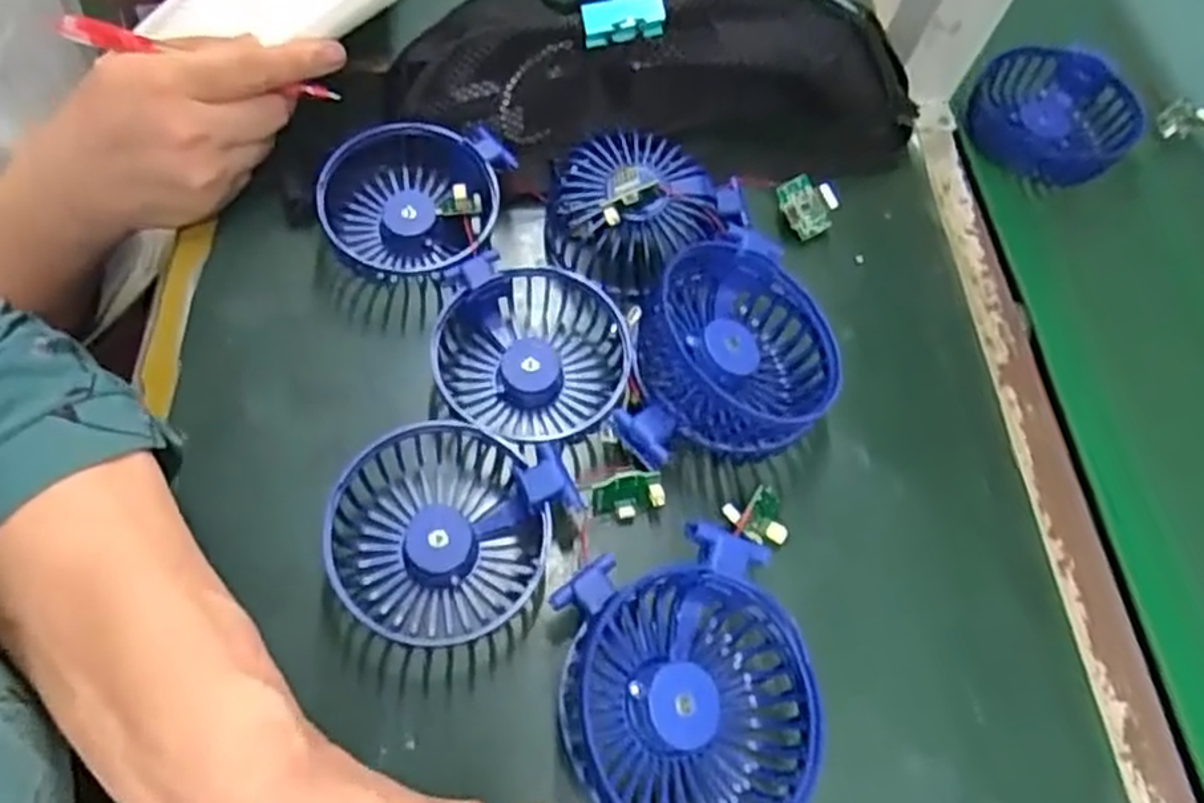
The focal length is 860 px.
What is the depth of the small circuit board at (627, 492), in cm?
37.2
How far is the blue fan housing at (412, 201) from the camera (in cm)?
45.2
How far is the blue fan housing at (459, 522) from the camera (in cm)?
36.2
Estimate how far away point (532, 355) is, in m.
0.393
